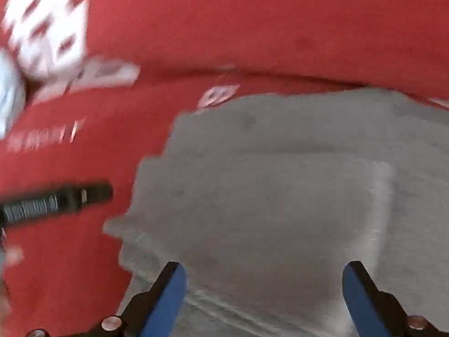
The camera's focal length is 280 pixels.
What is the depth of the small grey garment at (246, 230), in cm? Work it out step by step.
Real size ≈ 11.6 cm
Edge pixels: (214, 316), (276, 154)
Size in pixels = sqrt((276 - 214)^2 + (316 - 154)^2) = 173 px
Distance = focal length * real size / size in pixels = 280 * 11.6 / 173 = 18.8 cm
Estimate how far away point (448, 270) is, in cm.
14.8
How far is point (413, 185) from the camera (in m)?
0.180
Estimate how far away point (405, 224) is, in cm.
17.0
